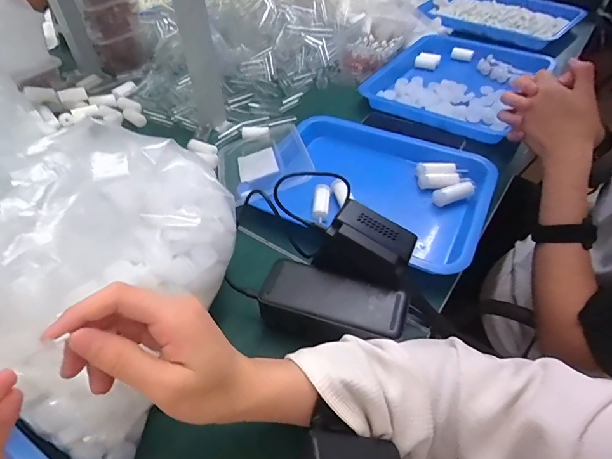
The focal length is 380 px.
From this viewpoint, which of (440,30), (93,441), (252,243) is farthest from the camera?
(440,30)

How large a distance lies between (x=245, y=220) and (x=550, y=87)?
14.90 inches

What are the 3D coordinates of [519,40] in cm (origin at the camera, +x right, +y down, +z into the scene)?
(44.4, -39.4, 80.0)

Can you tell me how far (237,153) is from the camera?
545mm

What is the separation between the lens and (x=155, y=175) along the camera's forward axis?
1.156ft

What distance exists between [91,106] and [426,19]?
0.711 metres

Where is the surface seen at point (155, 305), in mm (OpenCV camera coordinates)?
(-88, 44, 225)

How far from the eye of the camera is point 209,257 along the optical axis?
33.5 cm

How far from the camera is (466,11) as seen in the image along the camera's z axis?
0.916 meters

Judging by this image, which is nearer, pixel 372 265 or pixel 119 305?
pixel 119 305

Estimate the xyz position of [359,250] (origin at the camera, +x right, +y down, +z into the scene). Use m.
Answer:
(0.048, 0.019, 0.343)

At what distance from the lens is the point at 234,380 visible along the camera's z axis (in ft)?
0.801

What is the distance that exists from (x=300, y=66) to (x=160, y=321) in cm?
64.8

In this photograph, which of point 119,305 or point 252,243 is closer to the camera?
point 119,305

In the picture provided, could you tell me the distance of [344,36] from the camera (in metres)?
0.788

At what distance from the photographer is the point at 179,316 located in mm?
232

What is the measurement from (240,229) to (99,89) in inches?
17.72

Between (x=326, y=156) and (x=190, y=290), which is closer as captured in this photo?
(x=190, y=290)

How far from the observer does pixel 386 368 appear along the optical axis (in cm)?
28.1

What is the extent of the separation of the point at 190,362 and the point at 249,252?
24.4 cm

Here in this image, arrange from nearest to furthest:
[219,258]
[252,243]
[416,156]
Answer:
[219,258], [252,243], [416,156]

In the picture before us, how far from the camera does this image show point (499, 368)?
288 mm

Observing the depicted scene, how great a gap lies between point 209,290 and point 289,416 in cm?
12.9
